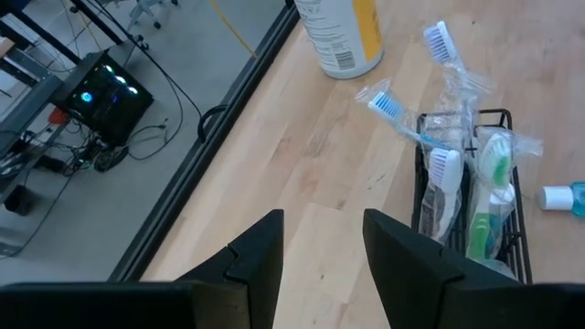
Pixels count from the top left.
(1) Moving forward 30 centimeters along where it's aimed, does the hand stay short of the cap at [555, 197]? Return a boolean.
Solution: False
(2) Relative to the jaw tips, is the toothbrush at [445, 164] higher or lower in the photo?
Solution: Higher
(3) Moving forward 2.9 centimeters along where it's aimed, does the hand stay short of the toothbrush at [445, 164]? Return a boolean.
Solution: True
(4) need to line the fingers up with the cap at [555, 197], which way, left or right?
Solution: Right
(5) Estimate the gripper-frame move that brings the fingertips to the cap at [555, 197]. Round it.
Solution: 23 centimeters right; 6 centimeters down; 15 centimeters forward
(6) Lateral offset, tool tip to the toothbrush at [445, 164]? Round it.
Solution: 7 centimeters right
